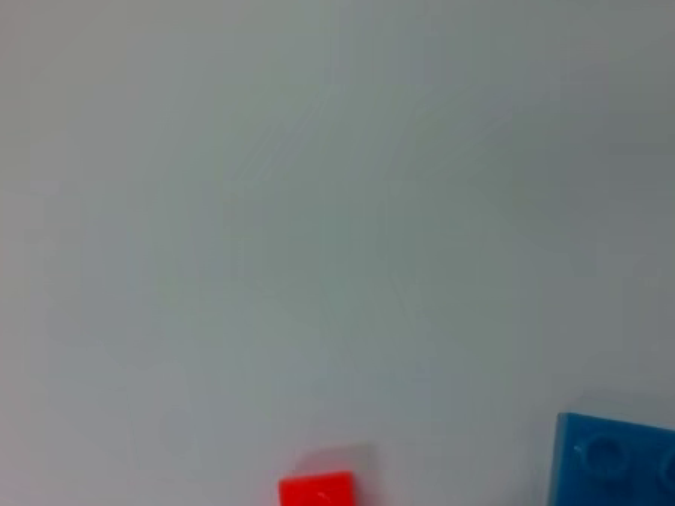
How far is the point at (6, 294) from where the picture was taken?
[1] 21.2 centimetres
[2] 12.2 centimetres
-> 1
From where this photo was taken, how far away is the point at (38, 39)?
[1] 10.6 centimetres
[2] 22.3 centimetres
-> 2
Not the pixel distance, the real one: how far is the point at (38, 39) from the point at (44, 401)?
[1] 8.7 centimetres
[2] 15.4 centimetres
-> 1
Tell me the distance between the camera and the point at (44, 401).
[1] 20.7 centimetres
[2] 30.3 centimetres
[3] 14.1 centimetres
-> 1
How far into the scene is the point at (83, 323), counting from the camera?
[1] 3.5 centimetres
[2] 6.3 centimetres
[3] 21.0 centimetres
[4] 11.5 centimetres
-> 3
What distance separates the point at (155, 452) from the camera?
[1] 20.3 centimetres
[2] 10.0 centimetres
-> 1
